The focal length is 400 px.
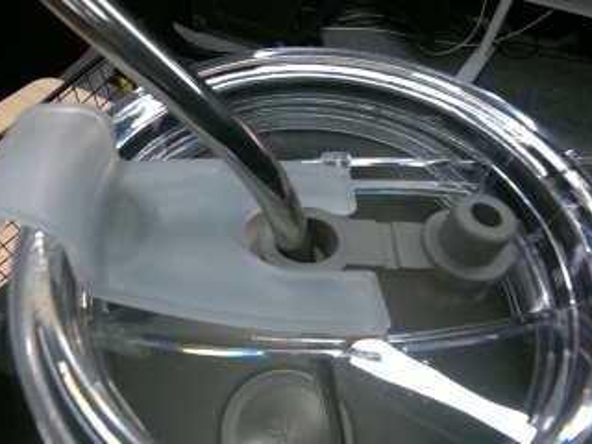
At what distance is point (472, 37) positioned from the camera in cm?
188.4

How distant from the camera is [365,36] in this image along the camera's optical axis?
184.7 centimetres

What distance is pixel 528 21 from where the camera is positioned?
1.845 m

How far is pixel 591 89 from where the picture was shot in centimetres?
173.7

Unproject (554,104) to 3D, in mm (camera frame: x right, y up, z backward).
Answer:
(1007, 461, -1655)

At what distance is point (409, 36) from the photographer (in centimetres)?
187.4

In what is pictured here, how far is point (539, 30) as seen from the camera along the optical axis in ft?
6.121

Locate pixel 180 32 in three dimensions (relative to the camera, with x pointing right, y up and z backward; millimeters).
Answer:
(-453, 742, -1535)

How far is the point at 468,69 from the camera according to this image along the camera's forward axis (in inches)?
67.08

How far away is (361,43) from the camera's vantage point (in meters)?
1.801

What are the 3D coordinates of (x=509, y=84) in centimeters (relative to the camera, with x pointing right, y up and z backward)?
(87.3, 56.6, -171.9)

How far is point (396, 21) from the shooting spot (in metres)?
1.943
